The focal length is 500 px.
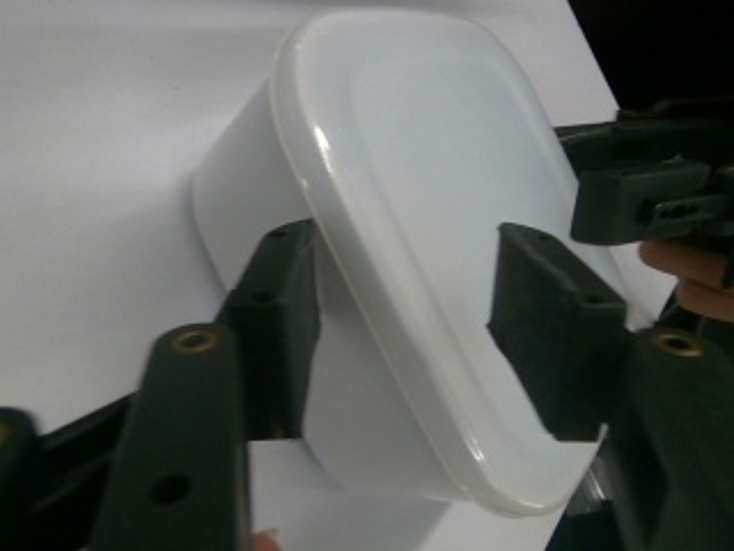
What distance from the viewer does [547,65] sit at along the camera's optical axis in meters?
0.386

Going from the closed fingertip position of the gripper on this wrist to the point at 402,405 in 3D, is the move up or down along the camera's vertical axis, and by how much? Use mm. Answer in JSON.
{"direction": "down", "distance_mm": 32}

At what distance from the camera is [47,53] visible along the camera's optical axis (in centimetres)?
13.1

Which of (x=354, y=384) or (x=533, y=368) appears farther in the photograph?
(x=354, y=384)

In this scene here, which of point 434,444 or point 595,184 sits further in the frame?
point 595,184

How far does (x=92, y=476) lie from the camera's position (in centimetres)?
6.2

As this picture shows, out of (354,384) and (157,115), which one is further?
(157,115)

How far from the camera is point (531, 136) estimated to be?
16.5cm

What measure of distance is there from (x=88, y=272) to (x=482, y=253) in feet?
0.317

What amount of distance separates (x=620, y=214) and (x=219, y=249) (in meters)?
0.117

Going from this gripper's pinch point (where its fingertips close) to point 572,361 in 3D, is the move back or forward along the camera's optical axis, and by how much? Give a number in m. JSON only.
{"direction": "back", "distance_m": 0.034}

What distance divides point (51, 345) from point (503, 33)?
1.120 feet

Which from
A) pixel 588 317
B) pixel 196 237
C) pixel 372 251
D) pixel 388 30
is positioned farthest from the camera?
pixel 196 237

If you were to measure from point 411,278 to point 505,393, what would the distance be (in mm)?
35

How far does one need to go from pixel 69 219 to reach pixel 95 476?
81mm

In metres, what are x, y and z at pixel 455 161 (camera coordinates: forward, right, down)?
(0.128, 0.023, -0.029)

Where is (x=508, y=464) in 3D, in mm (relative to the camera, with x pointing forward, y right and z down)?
(103, 29, 39)

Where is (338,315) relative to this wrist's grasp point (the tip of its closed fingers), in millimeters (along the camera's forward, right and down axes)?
(0, -12, 13)

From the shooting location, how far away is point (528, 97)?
0.171 metres

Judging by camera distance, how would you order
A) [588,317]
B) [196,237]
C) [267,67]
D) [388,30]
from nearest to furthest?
[588,317]
[388,30]
[196,237]
[267,67]

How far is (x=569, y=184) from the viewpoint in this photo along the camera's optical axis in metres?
0.175

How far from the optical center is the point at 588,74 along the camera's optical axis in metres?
0.456

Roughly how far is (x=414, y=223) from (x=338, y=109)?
29mm

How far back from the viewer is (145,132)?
0.143 m

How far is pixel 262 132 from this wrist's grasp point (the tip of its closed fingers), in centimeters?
3.9

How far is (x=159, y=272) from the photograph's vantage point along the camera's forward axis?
13.3 cm

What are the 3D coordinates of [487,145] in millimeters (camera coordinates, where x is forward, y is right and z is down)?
(142, 35, -37)
